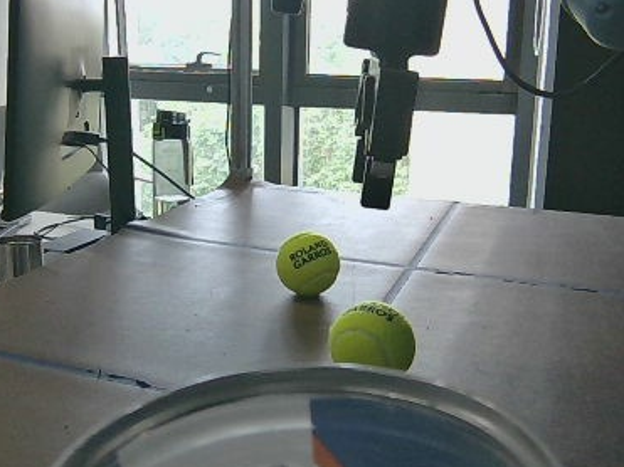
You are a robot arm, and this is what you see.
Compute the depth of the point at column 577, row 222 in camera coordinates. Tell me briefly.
The camera is separated from the point at column 577, row 222 by 1.202 meters.
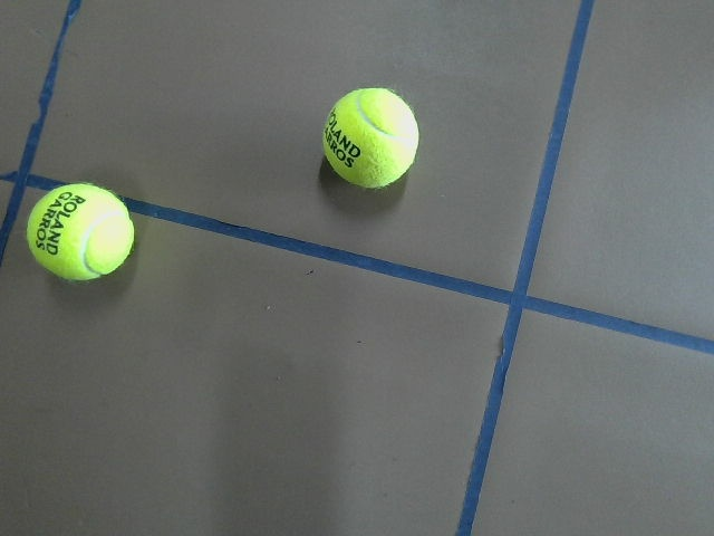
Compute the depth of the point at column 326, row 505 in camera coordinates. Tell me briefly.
The camera is separated from the point at column 326, row 505 by 0.386 meters.
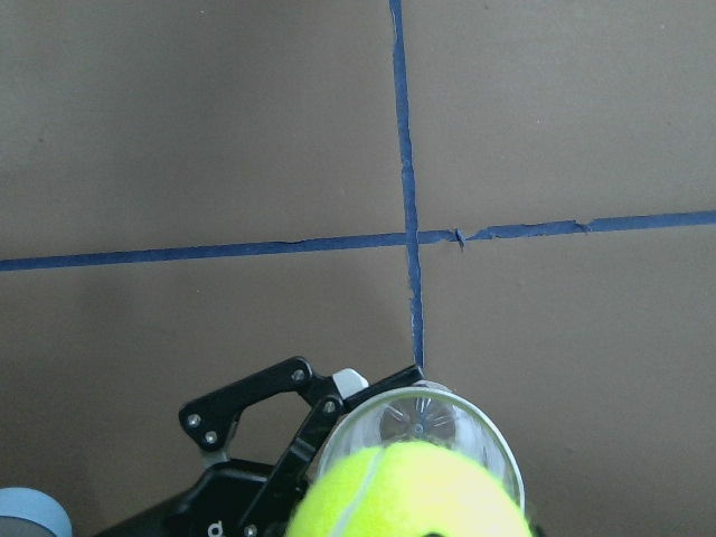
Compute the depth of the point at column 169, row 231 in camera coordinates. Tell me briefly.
The camera is separated from the point at column 169, row 231 by 0.437 meters.
